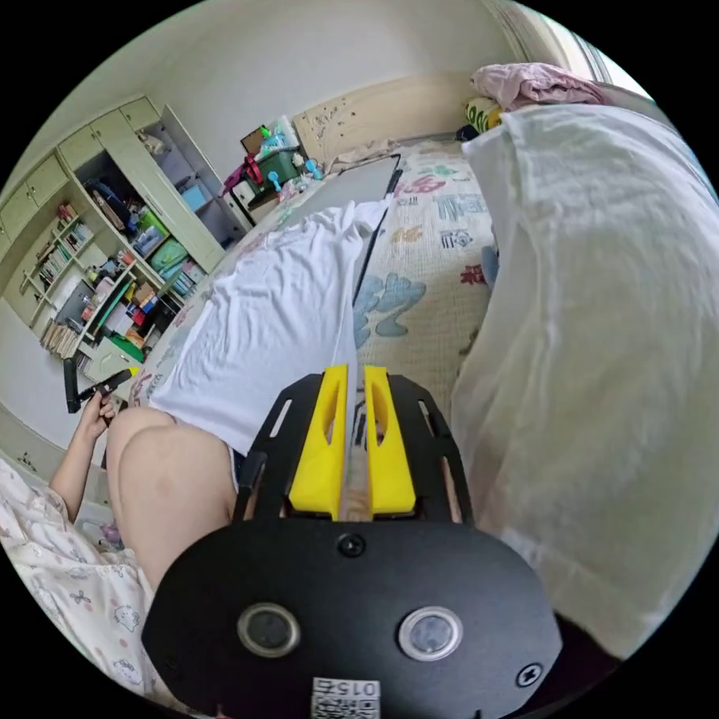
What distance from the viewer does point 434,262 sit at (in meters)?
0.627

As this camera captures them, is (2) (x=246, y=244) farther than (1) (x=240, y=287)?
Yes

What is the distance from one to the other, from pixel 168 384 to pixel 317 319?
2.634ft

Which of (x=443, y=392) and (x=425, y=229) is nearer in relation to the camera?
(x=443, y=392)

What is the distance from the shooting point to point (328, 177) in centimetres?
229.7

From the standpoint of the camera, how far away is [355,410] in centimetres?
46.0

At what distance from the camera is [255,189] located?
10.230 feet

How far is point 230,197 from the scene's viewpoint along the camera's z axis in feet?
10.180

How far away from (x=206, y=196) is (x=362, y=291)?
19.128ft

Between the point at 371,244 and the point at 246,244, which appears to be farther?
the point at 246,244

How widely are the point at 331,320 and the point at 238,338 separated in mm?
383

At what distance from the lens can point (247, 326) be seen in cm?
75.0

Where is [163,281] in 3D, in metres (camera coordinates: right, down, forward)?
(-3.802, -1.594, 3.302)

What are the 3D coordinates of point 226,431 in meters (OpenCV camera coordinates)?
(-0.343, 0.181, 0.507)

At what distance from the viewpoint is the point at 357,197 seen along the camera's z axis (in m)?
1.202

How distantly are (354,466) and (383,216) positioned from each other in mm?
1005

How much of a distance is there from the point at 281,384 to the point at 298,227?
1.053 m

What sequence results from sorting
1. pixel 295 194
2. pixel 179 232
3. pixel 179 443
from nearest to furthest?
pixel 179 443
pixel 295 194
pixel 179 232

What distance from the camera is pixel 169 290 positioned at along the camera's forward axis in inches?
134.02

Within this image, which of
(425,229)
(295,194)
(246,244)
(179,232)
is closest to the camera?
(425,229)

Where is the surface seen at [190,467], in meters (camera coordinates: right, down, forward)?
(-0.334, 0.209, 0.341)

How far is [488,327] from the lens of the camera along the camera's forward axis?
0.246m

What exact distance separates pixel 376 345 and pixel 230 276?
1.100m
